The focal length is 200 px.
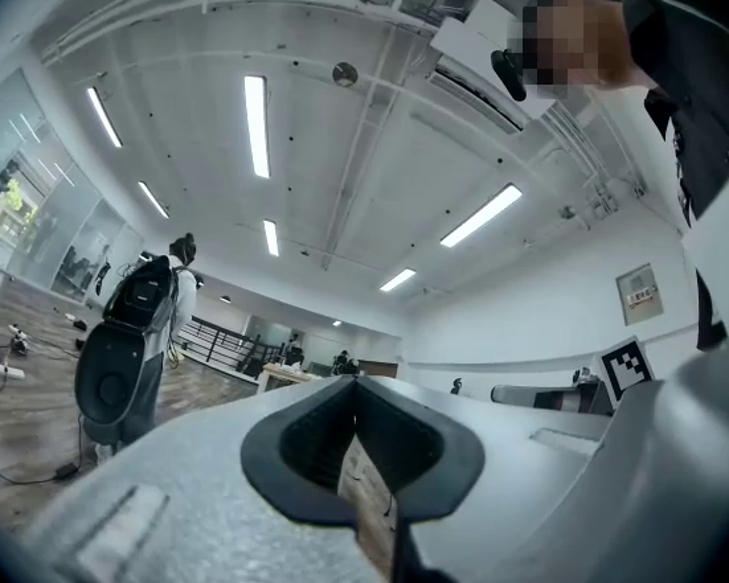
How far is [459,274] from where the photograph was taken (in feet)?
12.77

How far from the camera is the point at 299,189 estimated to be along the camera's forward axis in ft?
10.06

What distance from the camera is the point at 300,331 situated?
19.952ft

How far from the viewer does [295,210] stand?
360.2 cm

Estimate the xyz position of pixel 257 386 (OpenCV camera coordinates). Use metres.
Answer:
(-2.354, 2.173, 3.888)

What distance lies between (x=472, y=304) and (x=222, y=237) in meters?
6.24

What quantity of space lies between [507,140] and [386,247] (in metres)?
2.80

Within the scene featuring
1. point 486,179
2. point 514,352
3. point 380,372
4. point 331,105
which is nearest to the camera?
point 331,105

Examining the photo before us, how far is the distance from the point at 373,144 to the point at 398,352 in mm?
4969

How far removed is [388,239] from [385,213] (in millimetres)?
691

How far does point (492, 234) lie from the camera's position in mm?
2770

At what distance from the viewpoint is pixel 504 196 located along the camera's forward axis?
64.54 inches

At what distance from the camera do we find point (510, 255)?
288.3cm

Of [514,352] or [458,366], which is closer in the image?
[514,352]

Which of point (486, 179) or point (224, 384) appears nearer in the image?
point (486, 179)

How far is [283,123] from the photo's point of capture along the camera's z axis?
6.489 feet

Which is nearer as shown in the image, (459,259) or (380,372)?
(459,259)

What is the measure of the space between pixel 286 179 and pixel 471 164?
9.131 feet

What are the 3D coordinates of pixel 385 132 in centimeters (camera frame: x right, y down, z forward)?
(26.7, -178.6, 186.5)

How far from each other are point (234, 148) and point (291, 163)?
105.5cm

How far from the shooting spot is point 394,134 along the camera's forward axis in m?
1.86

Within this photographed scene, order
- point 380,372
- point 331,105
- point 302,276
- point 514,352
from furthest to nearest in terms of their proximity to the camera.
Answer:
point 380,372
point 302,276
point 514,352
point 331,105

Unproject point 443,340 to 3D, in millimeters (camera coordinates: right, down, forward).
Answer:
(1697, 1054, 4105)
